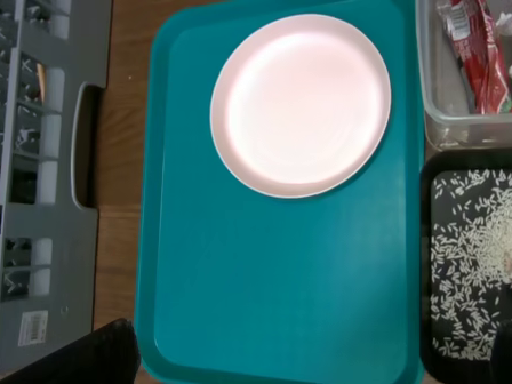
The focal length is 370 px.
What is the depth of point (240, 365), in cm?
37.5
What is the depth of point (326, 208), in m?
0.366
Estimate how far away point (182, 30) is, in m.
0.434
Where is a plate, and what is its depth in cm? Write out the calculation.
Pixel: (300, 106)
Edge pixels: (210, 105), (390, 105)
Apparent size = 390 − 210 = 180 px
Real size ≈ 18.8 cm
Depth = focal length × real size / apparent size = 370 × 18.8 / 180 = 38.6 cm
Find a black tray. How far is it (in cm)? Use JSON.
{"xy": [465, 373], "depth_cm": 31.4}
